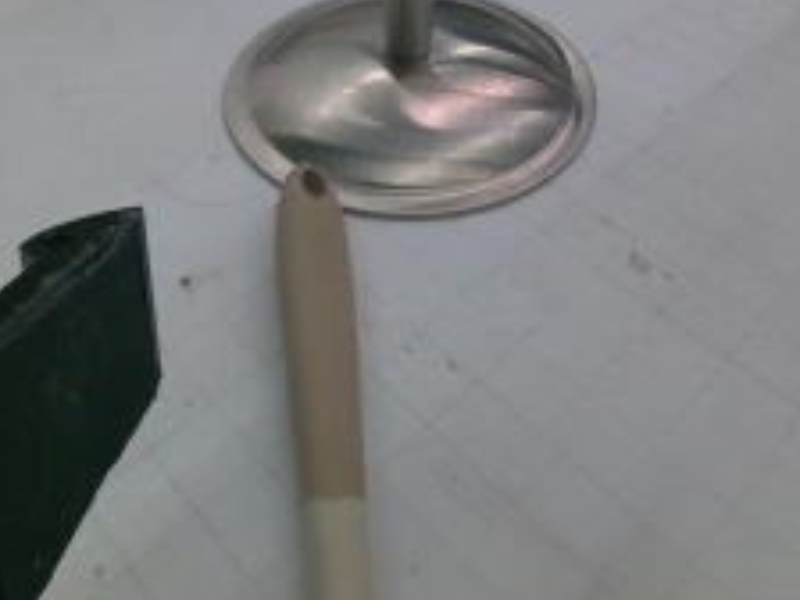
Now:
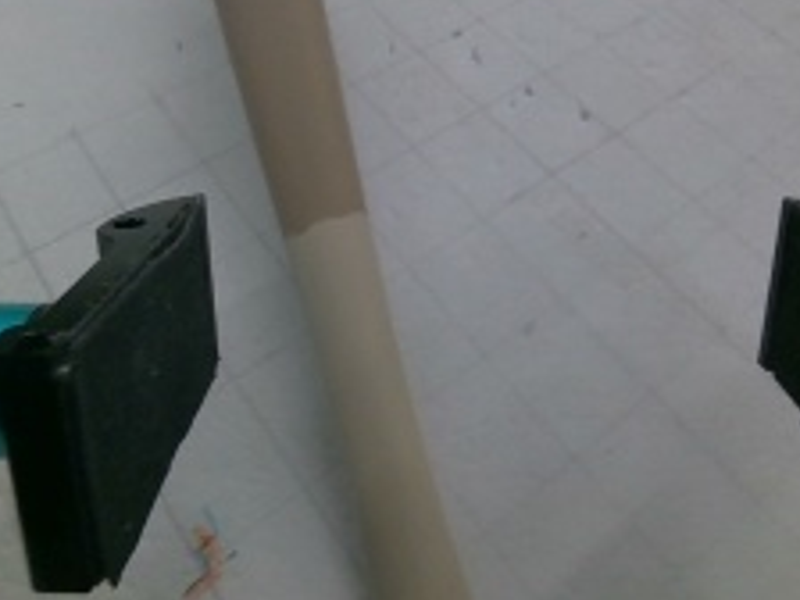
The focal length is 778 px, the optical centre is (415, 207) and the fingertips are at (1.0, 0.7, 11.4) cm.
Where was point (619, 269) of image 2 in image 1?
[483, 505]
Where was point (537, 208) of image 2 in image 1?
[417, 459]
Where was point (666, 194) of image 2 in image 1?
[517, 432]
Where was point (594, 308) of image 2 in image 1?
[465, 543]
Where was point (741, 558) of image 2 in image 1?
out of view
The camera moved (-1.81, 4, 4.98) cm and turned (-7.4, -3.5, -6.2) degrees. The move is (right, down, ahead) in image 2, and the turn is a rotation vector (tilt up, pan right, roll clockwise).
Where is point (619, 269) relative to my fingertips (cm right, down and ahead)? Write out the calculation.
In image 1: (483, 505)
Lens distortion: small
Corrected for the turn = (483, 505) rotated by (7.4, 3.5, 6.2) degrees = (501, 404)
Shift in y = 404 - 269 = 135 px
Pixels from centre = 404 - 207 = 197 px
Depth = (focal length · move down - pixels from centre · move ahead) / shift = (778 · 4 - 197 · 4.98) / 135 = (3112 - 981.06) / 135 = 2130.94 / 135 = 15.8 cm
Right of the camera = (x - centre x) · depth / focal length = (619 - 415) · 15.8 / 778 = 4.1 cm
Down from the camera = (y - centre y) · depth / focal length = (269 - 207) · 15.8 / 778 = 1.3 cm
From the fingertips = (right, down, depth) - fingertips = (4.1, 1.3, 15.8) - (1.0, 0.7, 11.4) = (3.1, 0.6, 4.4) cm
Between the fingers? no
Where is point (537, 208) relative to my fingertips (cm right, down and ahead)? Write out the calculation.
In image 1: (417, 459)
Lens distortion: small
Corrected for the turn = (417, 459) rotated by (7.4, 3.5, 6.2) degrees = (443, 354)
Shift in y = 354 - 208 = 146 px
Pixels from centre = 354 - 207 = 147 px
Depth = (focal length · move down - pixels from centre · move ahead) / shift = (778 · 4 - 147 · 4.98) / 146 = (3112 - 732.06) / 146 = 2379.94 / 146 = 16.3 cm
Right of the camera = (x - centre x) · depth / focal length = (537 - 415) · 16.3 / 778 = 2.6 cm
Down from the camera = (y - centre y) · depth / focal length = (208 - 207) · 16.3 / 778 = 0.0 cm
From the fingertips = (right, down, depth) - fingertips = (2.6, 0.0, 16.3) - (1.0, 0.7, 11.4) = (1.6, -0.7, 4.9) cm
Between the fingers? no
